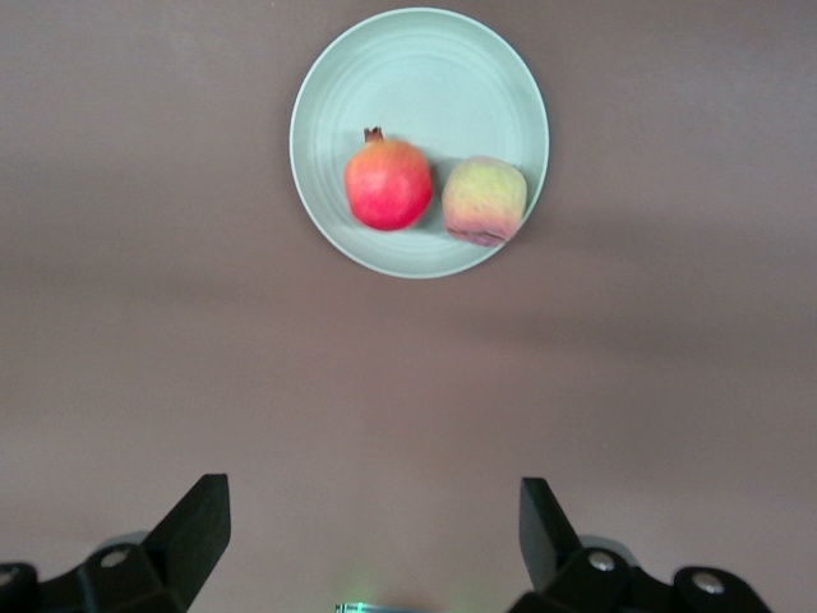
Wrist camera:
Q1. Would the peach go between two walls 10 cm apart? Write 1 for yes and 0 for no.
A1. 1

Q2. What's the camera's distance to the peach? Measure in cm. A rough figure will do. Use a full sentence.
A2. The camera's distance to the peach comes out to 40 cm.

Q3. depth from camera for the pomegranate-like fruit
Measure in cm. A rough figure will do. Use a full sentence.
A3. The camera is separated from the pomegranate-like fruit by 39 cm.

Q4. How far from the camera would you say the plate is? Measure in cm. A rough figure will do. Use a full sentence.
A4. In this image, the depth of the plate is roughly 43 cm.

